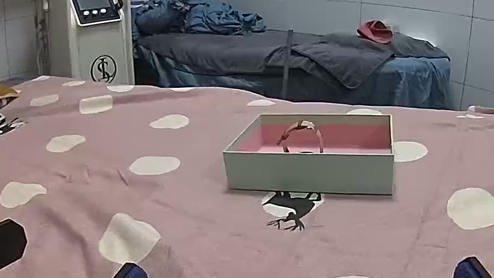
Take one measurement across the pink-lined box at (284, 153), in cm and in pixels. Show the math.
Physical size: about 19.2 cm
Edges: (223, 152), (393, 155)
Size in pixels = sqrt((393 - 223)^2 + (155 - 152)^2) = 170 px
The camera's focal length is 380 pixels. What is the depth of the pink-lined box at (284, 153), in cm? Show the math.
Depth = focal length * physical size / size in pixels = 380 * 19.2 / 170 = 42.9 cm
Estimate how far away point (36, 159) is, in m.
0.472
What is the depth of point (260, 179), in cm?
44.1
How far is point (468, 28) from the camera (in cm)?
142.2
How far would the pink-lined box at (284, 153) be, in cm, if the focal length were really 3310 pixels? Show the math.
Depth = focal length * physical size / size in pixels = 3310 * 19.2 / 170 = 373.8 cm
